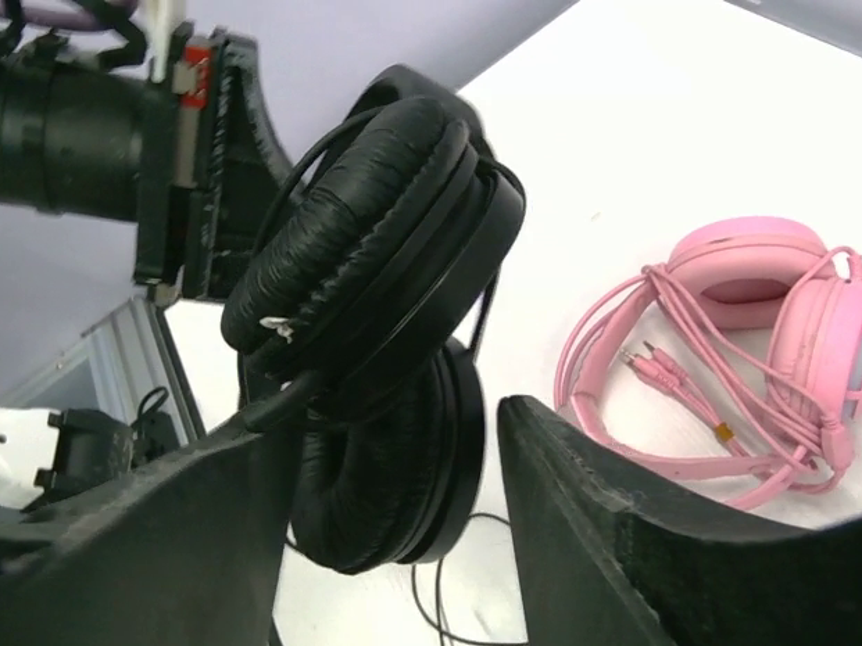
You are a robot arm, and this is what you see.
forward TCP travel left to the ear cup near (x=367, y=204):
0.019 metres
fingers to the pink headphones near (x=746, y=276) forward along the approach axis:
0.191 metres
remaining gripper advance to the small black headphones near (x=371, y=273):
0.008 metres
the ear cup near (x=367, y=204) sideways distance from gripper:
0.006 metres left
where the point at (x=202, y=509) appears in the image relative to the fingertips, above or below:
below
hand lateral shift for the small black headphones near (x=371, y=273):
0.005 metres left
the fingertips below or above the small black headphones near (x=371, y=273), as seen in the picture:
below
